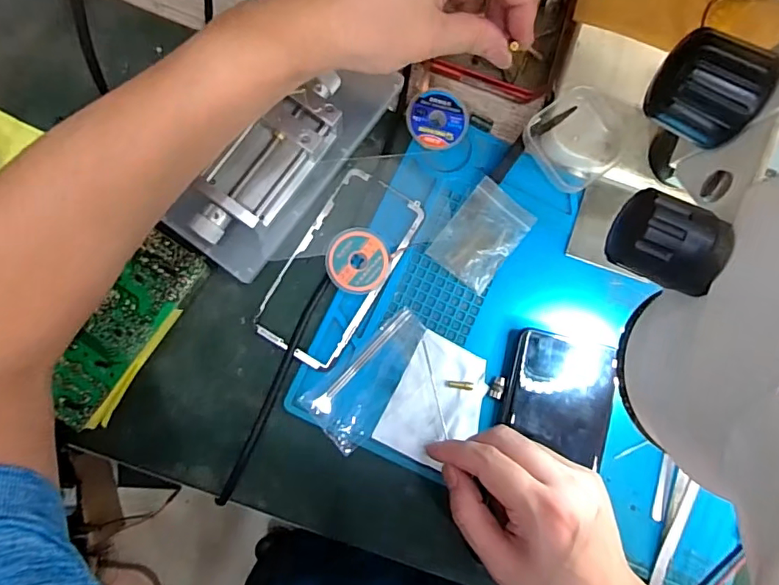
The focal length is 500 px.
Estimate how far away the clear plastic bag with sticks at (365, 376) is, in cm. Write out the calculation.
Endpoints: (315, 423), (424, 327)
Physical size ≈ 10.5 cm
Apparent size = √((424 - 315)² + (423 - 327)²) = 145 px
Distance = focal length · physical size / apparent size = 500 · 10.5 / 145 = 36.2 cm
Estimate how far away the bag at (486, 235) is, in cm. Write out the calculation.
Endpoints: (511, 197), (451, 275)
Physical size ≈ 7.3 cm
Apparent size = √((511 - 451)² + (275 - 197)²) = 98 px
Distance = focal length · physical size / apparent size = 500 · 7.3 / 98 = 37.2 cm
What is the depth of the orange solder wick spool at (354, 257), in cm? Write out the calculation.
Endpoints: (358, 228), (358, 294)
Physical size ≈ 4.7 cm
Apparent size = 294 - 228 = 66 px
Distance = focal length · physical size / apparent size = 500 · 4.7 / 66 = 35.6 cm
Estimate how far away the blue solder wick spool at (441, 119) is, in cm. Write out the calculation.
Endpoints: (406, 119), (468, 119)
Physical size ≈ 4.7 cm
Apparent size = 468 - 406 = 62 px
Distance = focal length · physical size / apparent size = 500 · 4.7 / 62 = 37.9 cm
